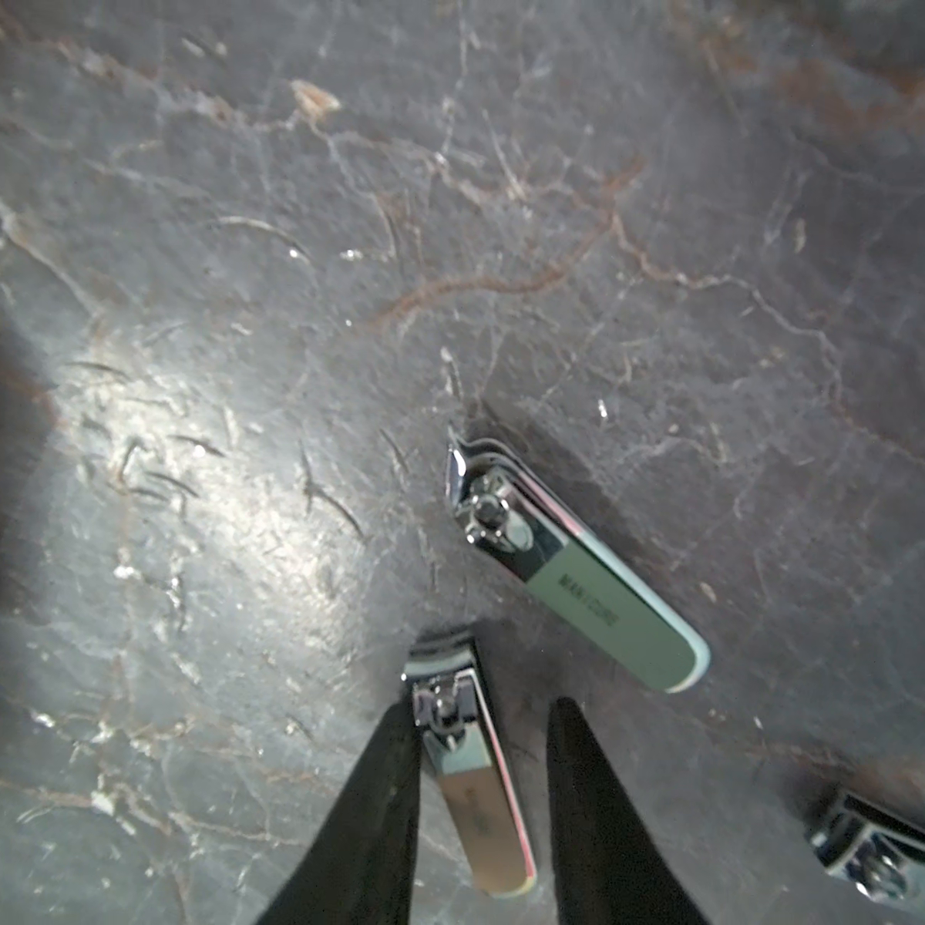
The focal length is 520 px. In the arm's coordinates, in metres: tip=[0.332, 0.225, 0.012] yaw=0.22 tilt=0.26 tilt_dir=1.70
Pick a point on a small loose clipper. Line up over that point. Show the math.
Small loose clipper: pixel (479, 794)
Spot straight below the gripper: (489, 747)
Offset right in the picture ~ -0.002 m
Offset up in the picture ~ -0.008 m
Picture right, in the arm's axes = (cos(yaw), sin(yaw)) = (cos(0.22), sin(0.22)) = (0.976, 0.218)
Picture up, in the arm's axes = (-sin(yaw), cos(yaw)) = (-0.218, 0.976)
Move = offset right * picture right + offset up * picture up = -0.002 * (0.976, 0.218) + (-0.008) * (-0.218, 0.976) = (0.000, -0.008) m
New position = tip + move = (0.332, 0.225) + (0.000, -0.008) = (0.332, 0.217) m
Length of the move = sqrt(0.000**2 + (-0.008)**2) = 0.008 m
Already lined up (within 0.02 m)? 0.008 < 0.02, so yes
